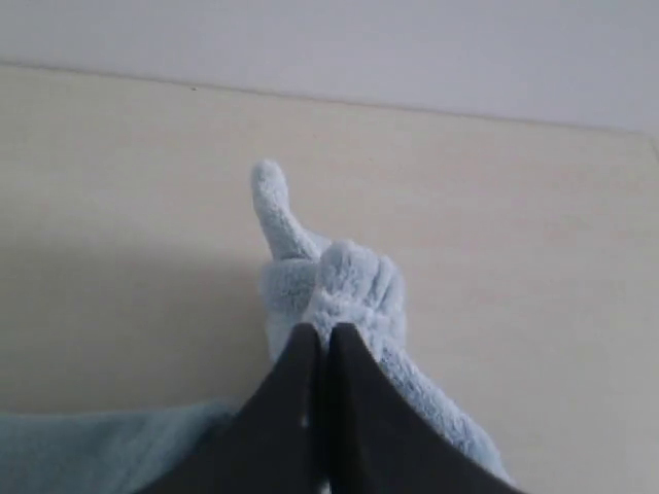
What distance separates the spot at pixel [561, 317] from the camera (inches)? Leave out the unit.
12.1
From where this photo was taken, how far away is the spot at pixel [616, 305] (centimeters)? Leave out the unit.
32.0
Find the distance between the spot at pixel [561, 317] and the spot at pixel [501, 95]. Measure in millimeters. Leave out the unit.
158
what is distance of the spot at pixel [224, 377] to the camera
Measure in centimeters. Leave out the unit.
24.9
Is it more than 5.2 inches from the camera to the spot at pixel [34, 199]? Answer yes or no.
Yes
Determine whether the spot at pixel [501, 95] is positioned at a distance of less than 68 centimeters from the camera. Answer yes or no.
Yes
